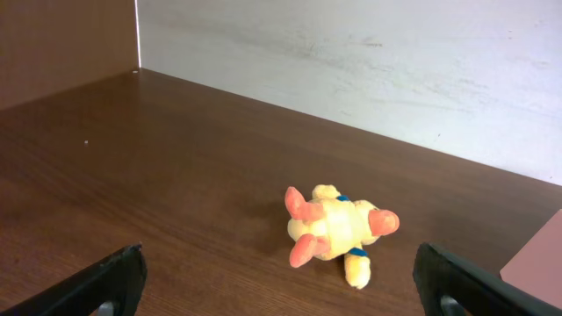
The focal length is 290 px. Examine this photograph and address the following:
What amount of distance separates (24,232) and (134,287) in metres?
0.279

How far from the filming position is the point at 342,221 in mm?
283

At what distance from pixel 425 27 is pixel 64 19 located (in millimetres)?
647

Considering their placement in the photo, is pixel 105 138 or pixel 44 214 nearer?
pixel 44 214

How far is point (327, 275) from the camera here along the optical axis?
0.963ft

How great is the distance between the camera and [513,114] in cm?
52.0

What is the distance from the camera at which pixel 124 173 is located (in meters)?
0.371

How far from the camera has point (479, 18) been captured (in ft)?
1.543

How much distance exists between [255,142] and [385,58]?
29.7 cm

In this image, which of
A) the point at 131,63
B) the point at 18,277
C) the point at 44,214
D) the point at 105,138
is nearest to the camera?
the point at 18,277

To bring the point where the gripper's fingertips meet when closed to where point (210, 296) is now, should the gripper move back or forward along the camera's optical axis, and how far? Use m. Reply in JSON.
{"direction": "forward", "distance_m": 0.159}

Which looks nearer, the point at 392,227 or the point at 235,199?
the point at 392,227

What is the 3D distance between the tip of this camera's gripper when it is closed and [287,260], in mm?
219

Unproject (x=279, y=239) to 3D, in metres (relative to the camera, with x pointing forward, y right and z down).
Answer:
(0.324, -0.003, 0.091)

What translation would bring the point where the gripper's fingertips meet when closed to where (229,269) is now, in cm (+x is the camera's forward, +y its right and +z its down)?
(18.5, -5.1, 7.5)

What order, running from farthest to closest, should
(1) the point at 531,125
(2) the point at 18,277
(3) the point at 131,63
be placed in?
(3) the point at 131,63
(1) the point at 531,125
(2) the point at 18,277

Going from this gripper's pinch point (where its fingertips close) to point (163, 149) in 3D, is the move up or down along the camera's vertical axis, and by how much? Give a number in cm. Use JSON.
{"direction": "up", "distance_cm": 4.8}

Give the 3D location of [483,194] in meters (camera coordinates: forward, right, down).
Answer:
(0.478, 0.341, 0.060)

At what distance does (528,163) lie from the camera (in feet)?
1.810

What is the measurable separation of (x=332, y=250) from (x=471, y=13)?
0.469 metres

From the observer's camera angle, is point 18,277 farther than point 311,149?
No

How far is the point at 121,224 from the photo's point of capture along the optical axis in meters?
0.303

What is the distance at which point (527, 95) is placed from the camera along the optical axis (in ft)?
1.639

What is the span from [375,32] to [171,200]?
17.99 inches

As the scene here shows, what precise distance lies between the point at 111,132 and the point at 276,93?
0.339 metres

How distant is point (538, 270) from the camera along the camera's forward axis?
0.939 feet

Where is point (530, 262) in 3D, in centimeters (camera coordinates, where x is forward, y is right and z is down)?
(29.9, 26.4, 10.9)
